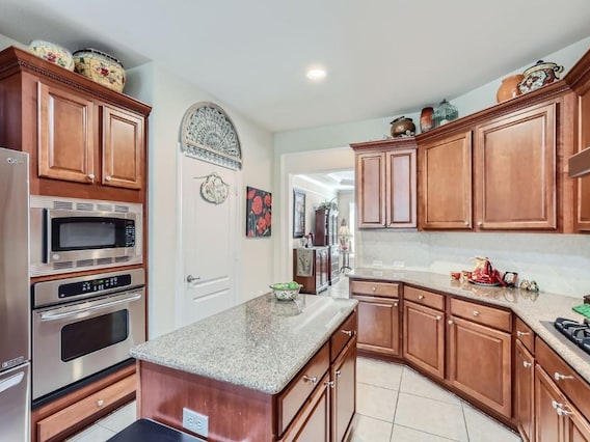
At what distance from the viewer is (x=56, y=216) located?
185 centimetres

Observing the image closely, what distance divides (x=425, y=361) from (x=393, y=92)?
263 cm

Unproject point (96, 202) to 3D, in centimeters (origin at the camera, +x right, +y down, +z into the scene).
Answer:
(-141, -13, 208)

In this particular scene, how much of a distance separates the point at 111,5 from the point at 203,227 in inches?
74.2

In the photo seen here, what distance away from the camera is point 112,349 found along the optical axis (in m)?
2.15

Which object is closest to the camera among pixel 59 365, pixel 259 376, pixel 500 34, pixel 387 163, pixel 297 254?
pixel 259 376

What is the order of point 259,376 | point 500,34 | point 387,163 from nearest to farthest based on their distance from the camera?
point 259,376
point 500,34
point 387,163

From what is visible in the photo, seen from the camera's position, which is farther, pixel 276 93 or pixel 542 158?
pixel 276 93

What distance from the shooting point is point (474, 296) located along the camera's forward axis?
7.85ft

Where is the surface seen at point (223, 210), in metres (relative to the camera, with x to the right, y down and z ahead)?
(-0.81, -0.12, 3.37)

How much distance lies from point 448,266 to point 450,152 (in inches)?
48.7

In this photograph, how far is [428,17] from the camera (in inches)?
78.6

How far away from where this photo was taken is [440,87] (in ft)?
9.92

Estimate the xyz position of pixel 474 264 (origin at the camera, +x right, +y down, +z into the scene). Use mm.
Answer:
(1779, 431, 3098)

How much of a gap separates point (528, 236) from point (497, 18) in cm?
172

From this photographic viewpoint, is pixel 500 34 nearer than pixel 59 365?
No

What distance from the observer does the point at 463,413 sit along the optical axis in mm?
2390

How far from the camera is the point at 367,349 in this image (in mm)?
3284

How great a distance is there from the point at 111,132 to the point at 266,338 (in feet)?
6.20

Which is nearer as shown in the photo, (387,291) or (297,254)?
(387,291)

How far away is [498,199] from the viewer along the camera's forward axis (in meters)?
2.50

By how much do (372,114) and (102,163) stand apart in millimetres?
2946

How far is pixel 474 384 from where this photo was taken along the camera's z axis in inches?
94.4
